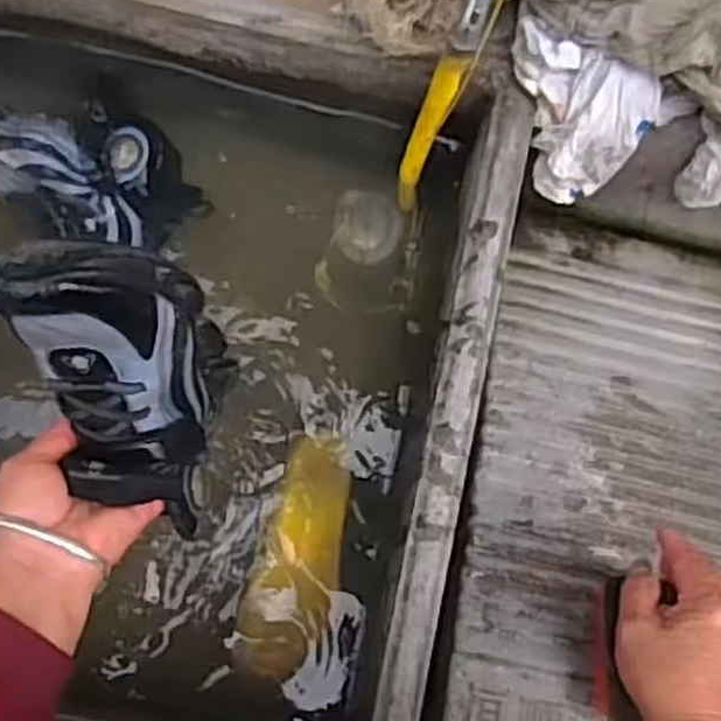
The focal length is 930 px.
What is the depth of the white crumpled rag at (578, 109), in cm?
66.6
